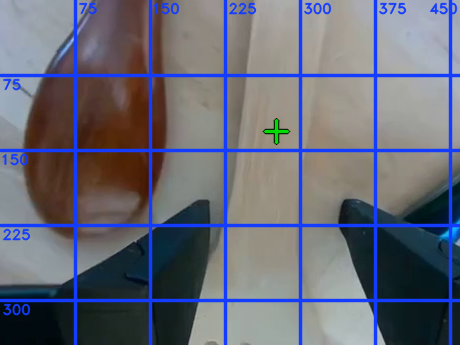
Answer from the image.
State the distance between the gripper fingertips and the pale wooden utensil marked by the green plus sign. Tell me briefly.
I'd put it at 3.0 centimeters.
